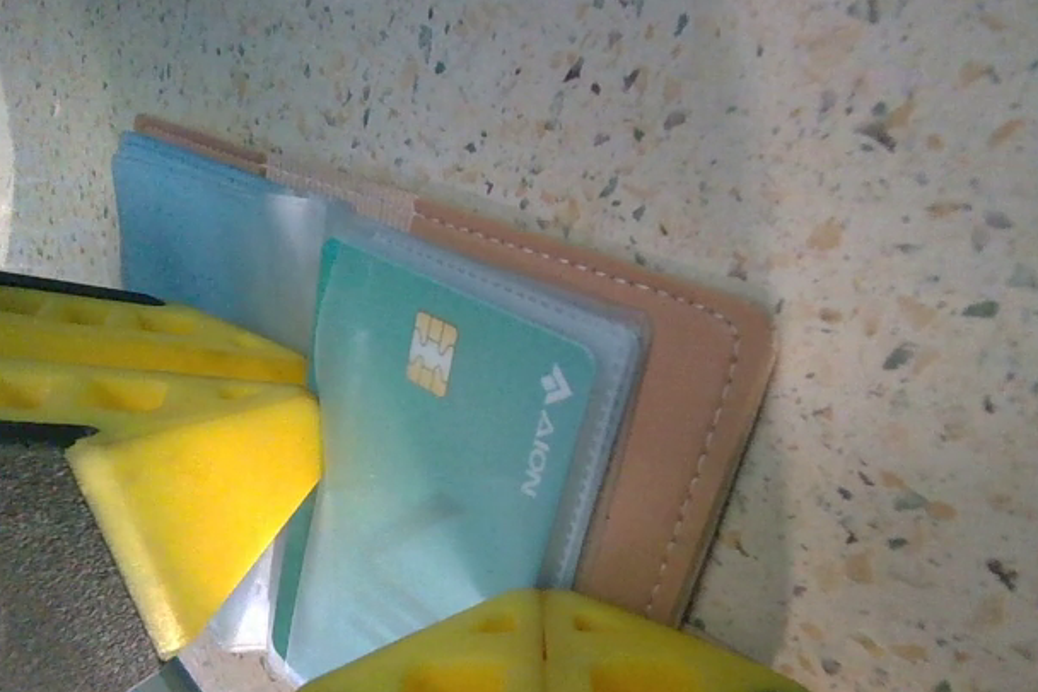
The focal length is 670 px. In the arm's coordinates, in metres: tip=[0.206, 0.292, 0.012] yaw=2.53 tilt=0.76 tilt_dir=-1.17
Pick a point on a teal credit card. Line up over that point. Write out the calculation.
Teal credit card: at (453, 398)
Spot straight below the gripper: (570, 611)
Gap right in the picture ~ -0.015 m
Gap up in the picture ~ 0.031 m
Picture right, in the arm's axes = (cos(yaw), sin(yaw)) = (cos(2.53), sin(2.53)) = (-0.819, 0.574)
Picture up, in the arm's axes = (-sin(yaw), cos(yaw)) = (-0.574, -0.819)
Move = gap right * picture right + gap up * picture up = -0.015 * (-0.819, 0.574) + 0.031 * (-0.574, -0.819) = (-0.006, -0.034) m
Goal = tip + move = (0.206, 0.292) + (-0.006, -0.034) = (0.200, 0.258) m
Distance to move = sqrt((-0.006)**2 + (-0.034)**2) = 0.035 m
Already lined up (within 0.02 m)? 0.035 >= 0.02, so no
